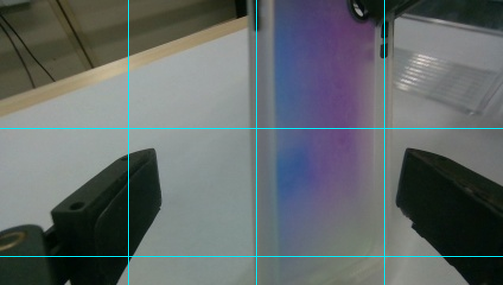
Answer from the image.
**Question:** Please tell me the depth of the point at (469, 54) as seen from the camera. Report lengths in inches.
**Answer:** 12.7in.

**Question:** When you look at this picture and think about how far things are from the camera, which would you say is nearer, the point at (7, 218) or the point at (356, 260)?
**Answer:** The point at (356, 260).

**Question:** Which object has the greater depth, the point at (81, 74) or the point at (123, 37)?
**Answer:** The point at (123, 37).

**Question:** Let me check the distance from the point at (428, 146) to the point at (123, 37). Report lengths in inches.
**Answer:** 59.8in.

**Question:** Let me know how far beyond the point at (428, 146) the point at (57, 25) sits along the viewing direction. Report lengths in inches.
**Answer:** 36.2in.

